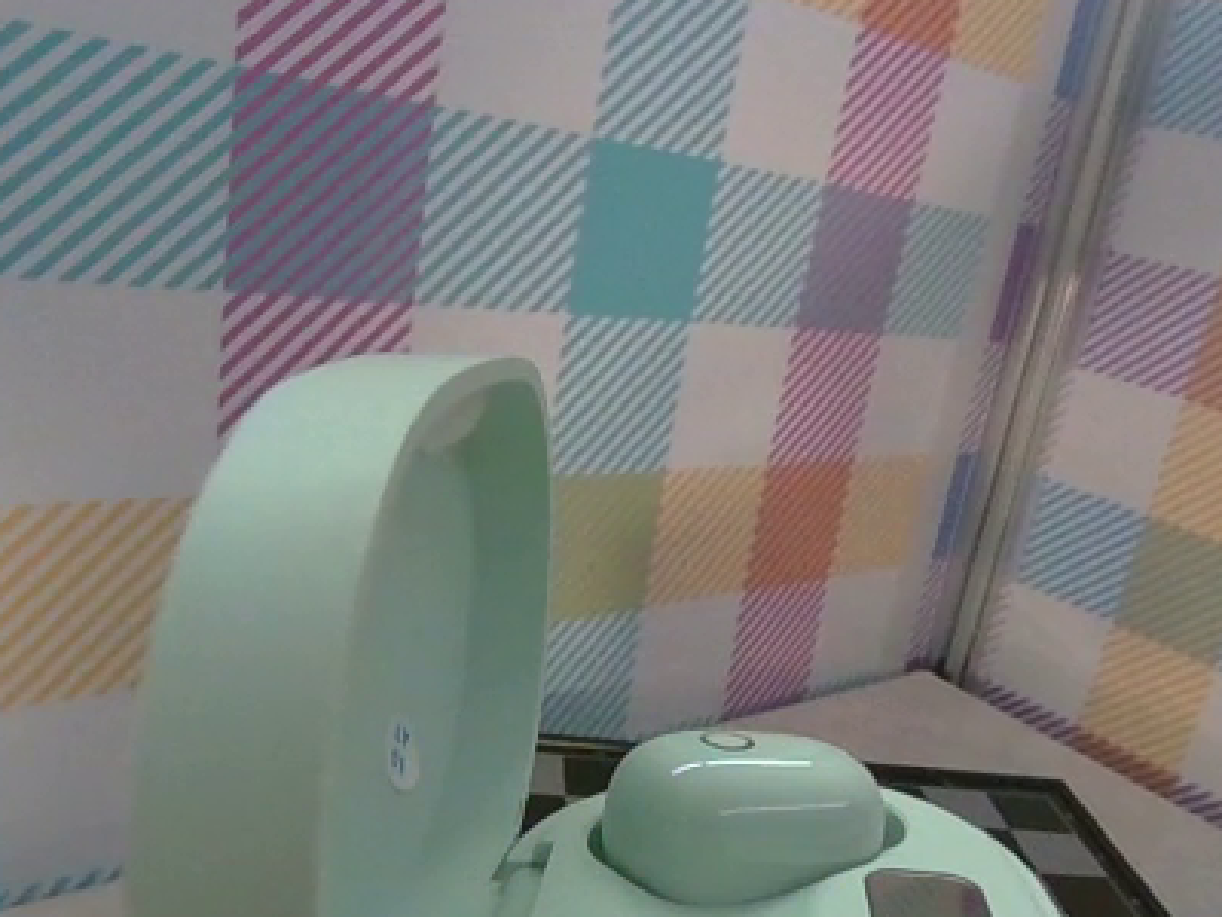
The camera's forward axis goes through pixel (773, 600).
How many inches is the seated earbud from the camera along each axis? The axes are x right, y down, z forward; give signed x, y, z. -0.1, 0.6, 3.3
